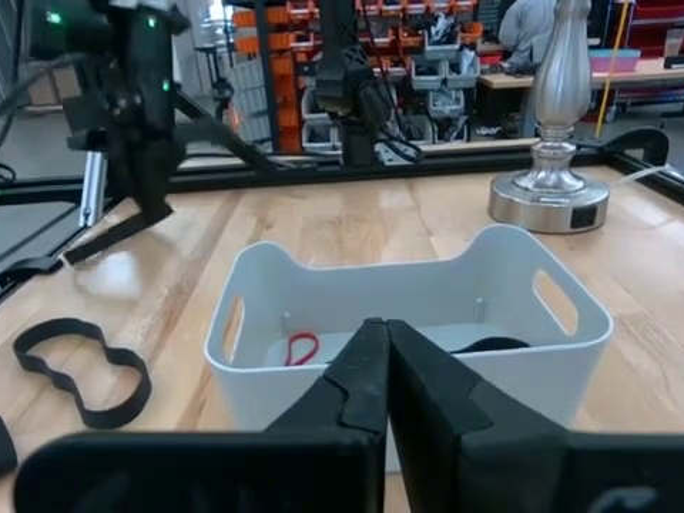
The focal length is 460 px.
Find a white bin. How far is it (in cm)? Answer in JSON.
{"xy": [465, 298], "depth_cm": 32.2}
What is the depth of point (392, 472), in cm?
23.2
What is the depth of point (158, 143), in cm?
46.1
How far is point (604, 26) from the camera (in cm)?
260.6
